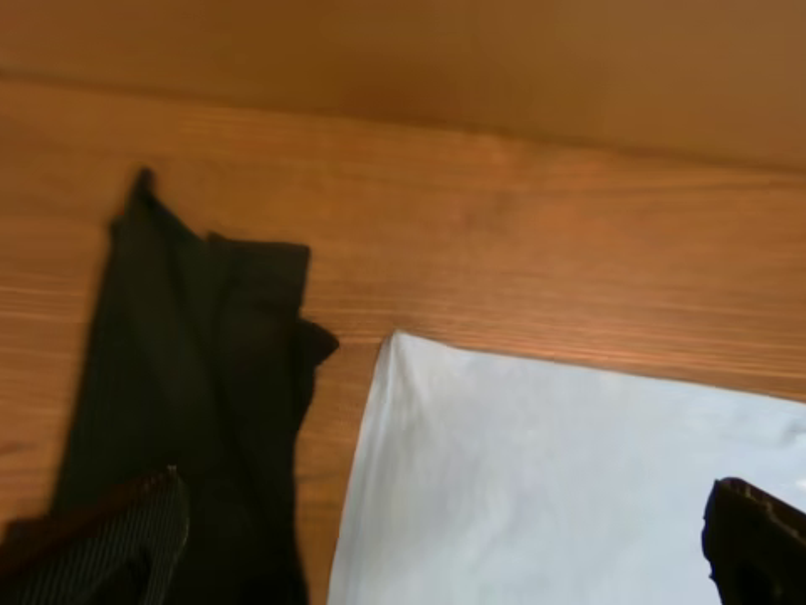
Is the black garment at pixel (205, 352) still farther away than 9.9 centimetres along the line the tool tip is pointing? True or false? True
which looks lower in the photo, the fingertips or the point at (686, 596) The point at (686, 596)
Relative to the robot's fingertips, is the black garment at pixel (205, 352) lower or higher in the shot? Higher
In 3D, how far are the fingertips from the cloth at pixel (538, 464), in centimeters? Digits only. 27.4
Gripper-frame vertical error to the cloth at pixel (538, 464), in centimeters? down: 17.7
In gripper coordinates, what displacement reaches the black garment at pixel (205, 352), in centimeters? left: 15.5, then down: 10.9, then forward: 22.8
